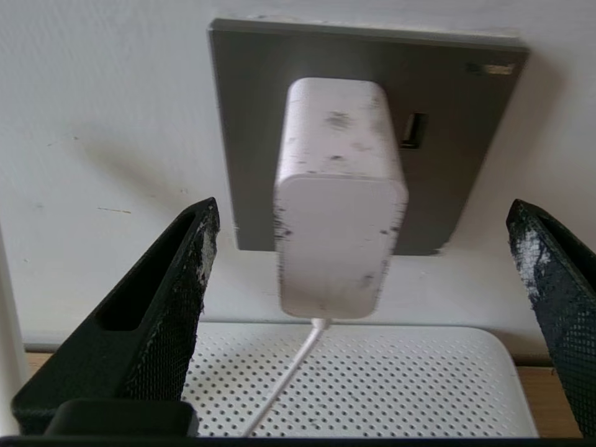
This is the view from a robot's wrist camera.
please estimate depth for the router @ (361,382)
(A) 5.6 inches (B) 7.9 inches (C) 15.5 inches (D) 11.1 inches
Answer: B
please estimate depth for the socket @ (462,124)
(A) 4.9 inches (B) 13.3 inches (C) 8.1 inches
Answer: A
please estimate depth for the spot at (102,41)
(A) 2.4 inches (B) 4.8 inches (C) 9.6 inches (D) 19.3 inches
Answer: B
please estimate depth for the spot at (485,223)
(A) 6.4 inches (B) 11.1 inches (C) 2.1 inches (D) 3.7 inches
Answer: A
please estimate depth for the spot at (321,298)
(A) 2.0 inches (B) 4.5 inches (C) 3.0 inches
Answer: B
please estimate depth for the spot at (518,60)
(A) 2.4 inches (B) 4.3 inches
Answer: B
